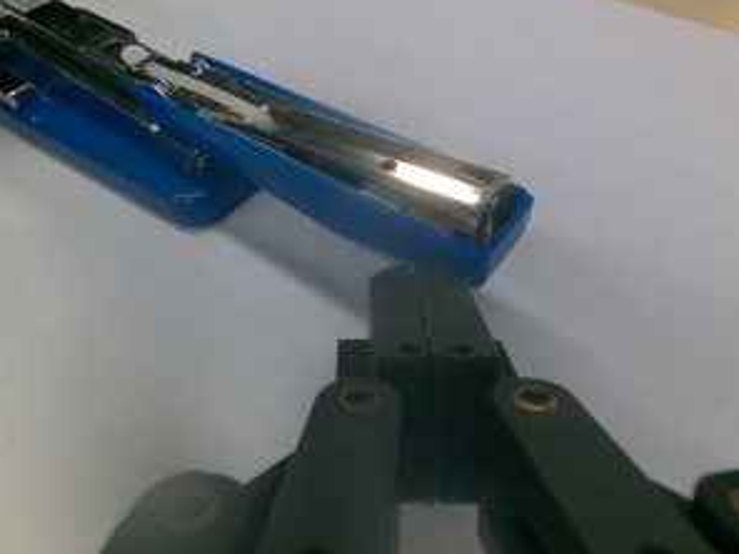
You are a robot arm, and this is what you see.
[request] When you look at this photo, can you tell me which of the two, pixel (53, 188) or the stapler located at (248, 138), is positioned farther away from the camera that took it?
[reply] Pixel (53, 188) is further.
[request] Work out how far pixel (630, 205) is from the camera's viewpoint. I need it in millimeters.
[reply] About 168 mm from the camera.
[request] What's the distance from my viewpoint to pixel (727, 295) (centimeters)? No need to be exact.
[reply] Depth: 15 cm.
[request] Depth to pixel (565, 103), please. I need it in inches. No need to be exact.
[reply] Approximately 8 in.
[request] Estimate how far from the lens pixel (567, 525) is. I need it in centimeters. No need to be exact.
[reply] It's about 5 cm away.
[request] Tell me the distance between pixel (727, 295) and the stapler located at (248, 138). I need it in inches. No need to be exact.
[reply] Close to 5 in.
